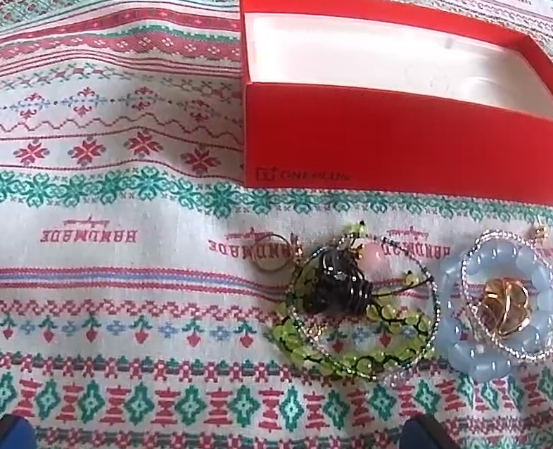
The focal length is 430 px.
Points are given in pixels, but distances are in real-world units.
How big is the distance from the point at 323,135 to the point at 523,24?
0.331 metres

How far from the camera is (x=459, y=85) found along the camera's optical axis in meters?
0.207

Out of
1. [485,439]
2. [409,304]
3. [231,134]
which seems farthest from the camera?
[231,134]

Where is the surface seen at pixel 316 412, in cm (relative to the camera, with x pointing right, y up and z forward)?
(1.6, -6.5, 14.2)

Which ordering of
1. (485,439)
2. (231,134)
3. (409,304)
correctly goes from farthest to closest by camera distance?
(231,134) → (409,304) → (485,439)

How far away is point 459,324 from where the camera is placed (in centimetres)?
16.7

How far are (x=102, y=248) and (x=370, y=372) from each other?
0.115m

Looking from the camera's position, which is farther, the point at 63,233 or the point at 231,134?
the point at 231,134

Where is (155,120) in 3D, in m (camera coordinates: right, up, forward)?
(-0.057, 0.052, 0.203)

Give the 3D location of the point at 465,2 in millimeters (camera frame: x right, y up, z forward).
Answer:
(182, 215, 344)

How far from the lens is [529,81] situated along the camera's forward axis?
8.41 inches

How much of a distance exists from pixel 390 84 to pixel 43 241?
0.564 ft

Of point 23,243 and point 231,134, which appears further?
point 231,134

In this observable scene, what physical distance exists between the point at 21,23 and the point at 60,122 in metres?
0.145

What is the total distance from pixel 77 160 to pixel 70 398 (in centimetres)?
11.2

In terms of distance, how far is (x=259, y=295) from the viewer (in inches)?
6.64

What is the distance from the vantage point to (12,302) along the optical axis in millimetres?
146

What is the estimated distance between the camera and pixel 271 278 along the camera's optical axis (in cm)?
17.6

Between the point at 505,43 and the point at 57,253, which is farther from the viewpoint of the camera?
the point at 505,43

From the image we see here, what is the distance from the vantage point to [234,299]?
163 millimetres

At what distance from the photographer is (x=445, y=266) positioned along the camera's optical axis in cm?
18.3

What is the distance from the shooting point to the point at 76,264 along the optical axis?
157 mm

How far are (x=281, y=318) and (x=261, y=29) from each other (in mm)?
142
